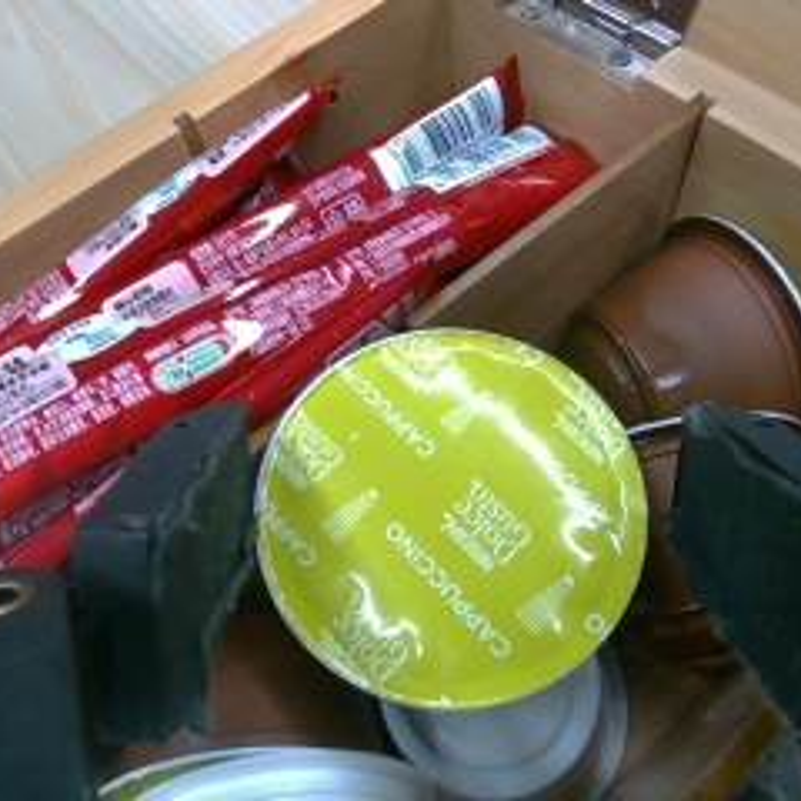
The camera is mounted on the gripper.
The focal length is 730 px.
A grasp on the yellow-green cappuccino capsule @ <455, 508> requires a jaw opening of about 5 cm.
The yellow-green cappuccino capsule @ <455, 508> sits 8 cm from the camera.
